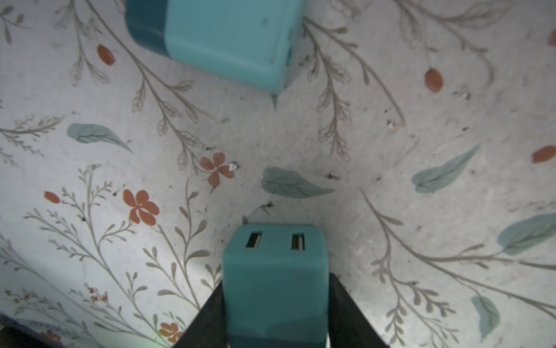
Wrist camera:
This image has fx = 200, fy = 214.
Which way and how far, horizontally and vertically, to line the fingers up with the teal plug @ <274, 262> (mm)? To aim the arm at the teal plug @ <274, 262>, jog it 1 mm left and 30 mm up.
